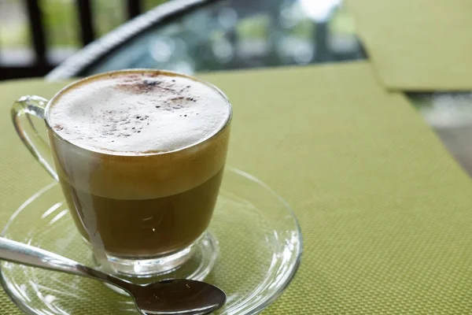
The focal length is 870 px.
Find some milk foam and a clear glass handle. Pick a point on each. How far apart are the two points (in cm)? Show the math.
Milk foam: at (138, 113), depth ≈ 38.9 cm
Clear glass handle: at (31, 131), depth ≈ 42.0 cm
Difference across the image ≈ 5.5 cm
Depth difference = 42.0 - 38.9 = 3.1 cm
Total distance = √(difference across the image² + depth difference²) = √(5.5² + 3.1²) = 6.3 cm
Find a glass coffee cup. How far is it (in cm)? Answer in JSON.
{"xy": [134, 162], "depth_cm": 36.0}
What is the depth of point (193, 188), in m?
0.387
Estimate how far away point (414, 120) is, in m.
0.525
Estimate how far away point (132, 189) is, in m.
0.372
